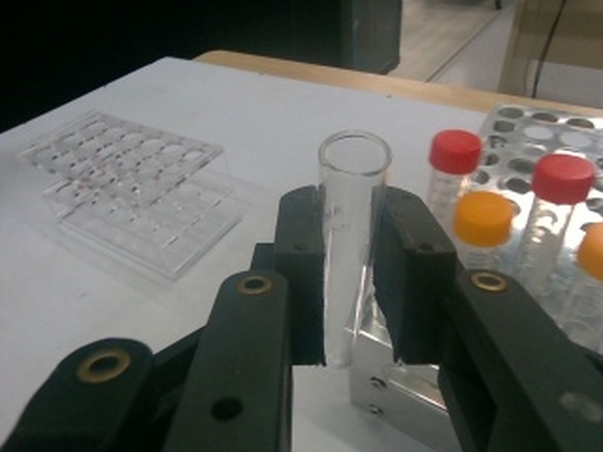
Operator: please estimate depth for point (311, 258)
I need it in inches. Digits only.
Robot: 3.1
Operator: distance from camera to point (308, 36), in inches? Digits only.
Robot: 60.4
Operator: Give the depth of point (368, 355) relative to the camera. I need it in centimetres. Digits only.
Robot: 18.4
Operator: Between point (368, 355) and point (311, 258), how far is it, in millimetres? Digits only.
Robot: 122
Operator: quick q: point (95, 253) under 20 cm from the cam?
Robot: No
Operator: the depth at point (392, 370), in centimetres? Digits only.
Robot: 18.3
